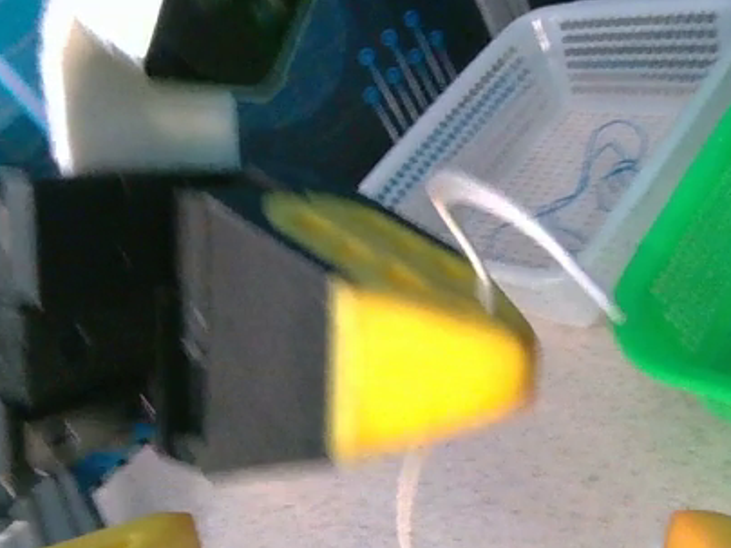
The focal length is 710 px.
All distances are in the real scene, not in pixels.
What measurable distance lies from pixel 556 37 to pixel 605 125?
0.111m

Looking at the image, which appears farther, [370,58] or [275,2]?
[370,58]

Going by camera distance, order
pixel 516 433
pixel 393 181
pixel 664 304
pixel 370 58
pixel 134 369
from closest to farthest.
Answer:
pixel 134 369 → pixel 664 304 → pixel 516 433 → pixel 393 181 → pixel 370 58

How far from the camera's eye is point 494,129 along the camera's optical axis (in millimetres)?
724

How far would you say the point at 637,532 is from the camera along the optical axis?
41.9 cm

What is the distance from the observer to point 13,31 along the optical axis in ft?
2.057

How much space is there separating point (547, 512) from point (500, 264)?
0.169 meters

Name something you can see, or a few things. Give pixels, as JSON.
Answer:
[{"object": "blue cable", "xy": [625, 165]}]

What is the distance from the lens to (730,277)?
488 millimetres

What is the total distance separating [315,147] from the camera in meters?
0.813

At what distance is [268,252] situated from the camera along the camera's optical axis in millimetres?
133

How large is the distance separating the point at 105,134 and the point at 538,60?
0.658 meters

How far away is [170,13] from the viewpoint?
0.457 ft

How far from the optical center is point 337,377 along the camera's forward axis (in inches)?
4.97

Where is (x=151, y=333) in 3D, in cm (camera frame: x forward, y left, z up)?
(15.4, 4.5, -1.3)

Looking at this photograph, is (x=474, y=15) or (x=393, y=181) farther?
(x=474, y=15)

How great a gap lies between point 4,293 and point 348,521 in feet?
1.430

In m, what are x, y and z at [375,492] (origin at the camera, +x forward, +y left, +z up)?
(0.539, -0.008, -0.167)
